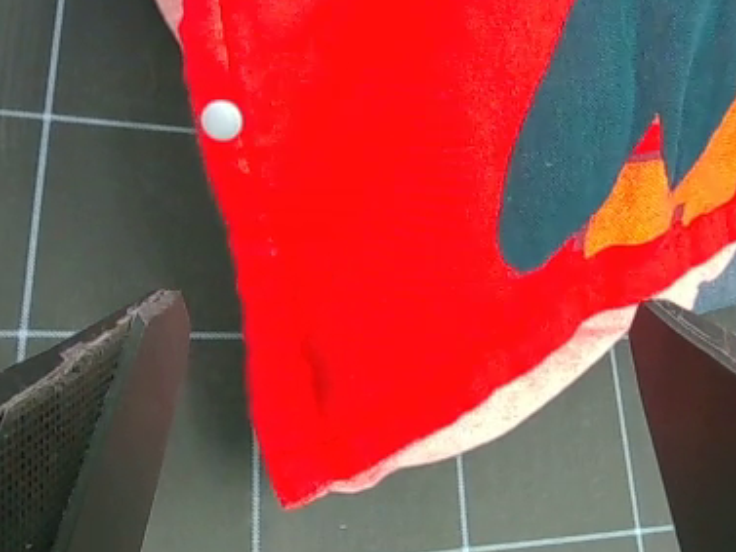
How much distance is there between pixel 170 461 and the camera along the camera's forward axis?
359 millimetres

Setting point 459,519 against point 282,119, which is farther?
point 459,519

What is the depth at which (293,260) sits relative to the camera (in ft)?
0.910

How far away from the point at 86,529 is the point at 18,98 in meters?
0.324

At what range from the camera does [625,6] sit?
0.267m

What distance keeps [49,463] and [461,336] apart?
19.8 centimetres

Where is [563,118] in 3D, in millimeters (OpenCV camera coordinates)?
(71, -57, 269)

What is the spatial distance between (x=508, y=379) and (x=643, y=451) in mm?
186

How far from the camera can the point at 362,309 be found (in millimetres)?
277

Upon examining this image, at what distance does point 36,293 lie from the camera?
359 mm

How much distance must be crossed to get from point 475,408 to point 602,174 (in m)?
0.101

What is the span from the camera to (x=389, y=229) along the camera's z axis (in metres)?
0.270

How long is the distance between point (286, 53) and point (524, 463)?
25.6 centimetres

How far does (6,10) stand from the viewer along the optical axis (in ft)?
1.275

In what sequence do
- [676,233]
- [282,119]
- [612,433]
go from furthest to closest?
1. [612,433]
2. [676,233]
3. [282,119]

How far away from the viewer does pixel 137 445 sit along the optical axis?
127 millimetres

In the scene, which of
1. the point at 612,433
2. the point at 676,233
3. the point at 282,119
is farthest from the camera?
the point at 612,433

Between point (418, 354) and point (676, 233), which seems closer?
point (418, 354)

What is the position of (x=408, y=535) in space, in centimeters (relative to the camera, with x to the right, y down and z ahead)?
(2.1, 12.5, 38.2)

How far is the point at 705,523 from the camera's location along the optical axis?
113 mm

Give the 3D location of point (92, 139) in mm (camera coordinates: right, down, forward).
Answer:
(-136, -68, 385)

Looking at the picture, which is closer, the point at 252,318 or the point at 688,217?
the point at 252,318
